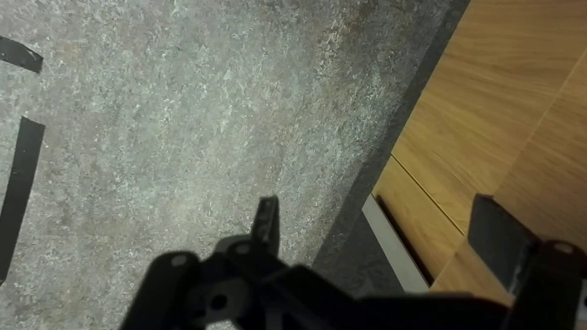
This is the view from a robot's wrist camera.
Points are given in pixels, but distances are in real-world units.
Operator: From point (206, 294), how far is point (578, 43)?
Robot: ~0.554 m
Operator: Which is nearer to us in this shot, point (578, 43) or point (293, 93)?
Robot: Point (578, 43)
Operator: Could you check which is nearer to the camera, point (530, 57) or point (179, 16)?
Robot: Point (530, 57)
